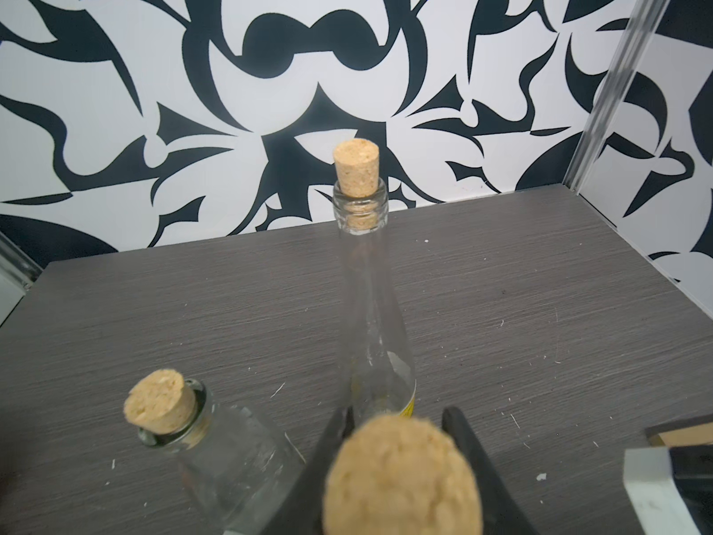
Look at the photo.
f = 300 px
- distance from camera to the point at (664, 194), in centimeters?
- Roughly 50.0 cm.
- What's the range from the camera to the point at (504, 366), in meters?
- Roughly 0.409 m.
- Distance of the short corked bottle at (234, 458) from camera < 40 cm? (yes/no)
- Yes.
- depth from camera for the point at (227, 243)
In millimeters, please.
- Roughly 641 mm.
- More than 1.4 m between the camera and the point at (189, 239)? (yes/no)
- No.
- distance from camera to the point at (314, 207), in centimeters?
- Roughly 65.6 cm.
